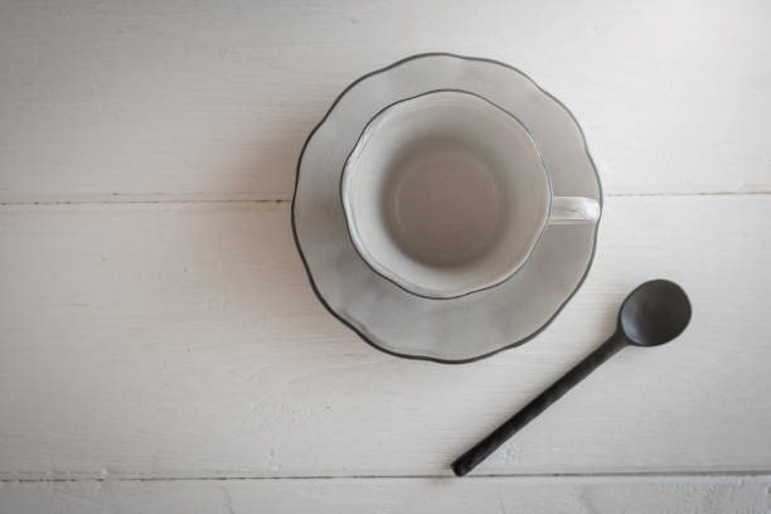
Question: The empty teacup width? Use a full sentence.
Answer: A gripper closing on the empty teacup needs an opening of about 9.6cm.

Question: How wide does the hand have to open to take the spoon bowl? Use a full sentence.
Answer: The spoon bowl has a width of 3.3cm.

Question: How much is the width of the cup rim at (391, 272)? Use a full sentence.
Answer: The true width of the cup rim at (391, 272) is 8.9cm.

Question: Which lies at the greater depth: the black spoon or the cup rim at (391, 272)? Use a full sentence.
Answer: Out of the black spoon and the cup rim at (391, 272), the one further from the camera is the black spoon.

Question: how long the black spoon is? Use a full sentence.
Answer: The actual length of the black spoon is close to 15.0cm.

